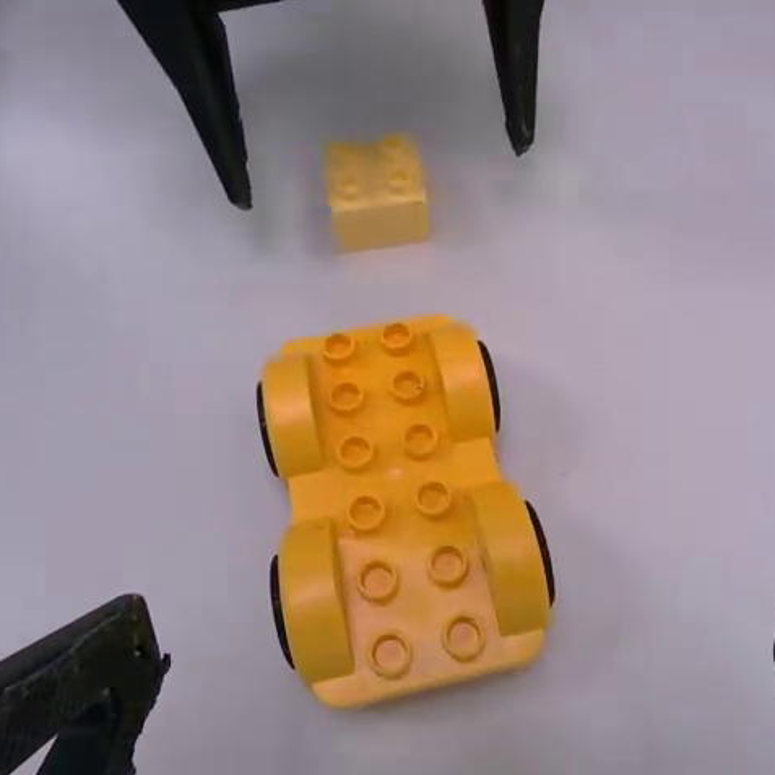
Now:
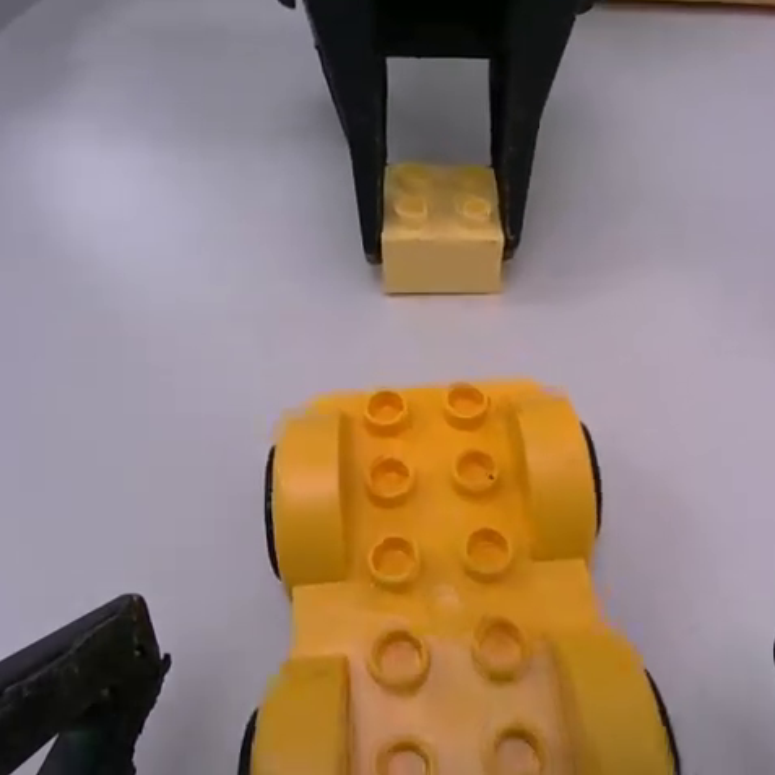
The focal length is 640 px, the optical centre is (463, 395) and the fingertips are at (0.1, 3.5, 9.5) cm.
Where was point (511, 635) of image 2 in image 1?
[440, 491]
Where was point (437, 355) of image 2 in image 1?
[379, 298]
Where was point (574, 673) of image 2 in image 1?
[477, 508]
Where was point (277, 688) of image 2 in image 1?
[288, 540]
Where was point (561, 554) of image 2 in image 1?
[471, 436]
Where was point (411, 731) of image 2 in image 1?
[377, 557]
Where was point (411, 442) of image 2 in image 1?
[359, 369]
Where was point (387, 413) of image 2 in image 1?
[340, 349]
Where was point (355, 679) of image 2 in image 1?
[338, 530]
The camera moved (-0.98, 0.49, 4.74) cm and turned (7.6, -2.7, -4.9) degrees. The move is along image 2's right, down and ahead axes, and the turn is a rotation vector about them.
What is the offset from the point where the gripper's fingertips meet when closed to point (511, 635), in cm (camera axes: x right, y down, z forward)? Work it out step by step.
Match in image 1: (440, 491)
Lens distortion: small
Corrected for the turn = (440, 491) rotated by (-7.6, 2.7, 4.9) degrees = (458, 579)
Disparity in y = 579 - 635 = -56 px
Pixels from centre = 579 - 395 = 184 px
Depth = (focal length × move down - pixels from centre × move ahead) / disparity = (640 × 0.49 - 184 × 4.74) / (-56) = (313.6 - 872.16) / (-56) = -558.56 / (-56) = 10.0 cm
Right of the camera = (x - centre x) × depth / focal length = (511 - 463) × 10.0 / 640 = 0.8 cm
Down from the camera = (y - centre y) × depth / focal length = (635 - 395) × 10.0 / 640 = 3.8 cm
Offset = (right, down, depth) - fingertips = (0.8, 3.8, 10.0) - (0.1, 3.5, 9.5) = (0.7, 0.3, 0.5) cm
Would the fingertips close on that exact spot? yes
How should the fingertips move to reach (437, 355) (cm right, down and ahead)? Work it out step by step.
Match in image 1: (379, 298)
Lens distortion: small
Corrected for the turn = (379, 298) rotated by (-7.6, 2.7, 4.9) degrees = (415, 378)
Disparity in y = 378 - 355 = 23 px
Pixels from centre = 378 - 395 = -17 px
Depth = (focal length × move down - pixels from centre × move ahead) / disparity = (640 × 0.49 - (-17) × 4.74) / 23 = (313.6 - (-80.58)) / 23 = 394.18 / 23 = 17.1 cm
Right of the camera = (x - centre x) × depth / focal length = (437 - 463) × 17.1 / 640 = -0.7 cm
Down from the camera = (y - centre y) × depth / focal length = (355 - 395) × 17.1 / 640 = -1.1 cm
Offset = (right, down, depth) - fingertips = (-0.7, -1.1, 17.1) - (0.1, 3.5, 9.5) = (-0.8, -4.6, 7.6) cm
Would the fingertips close on that exact spot? no
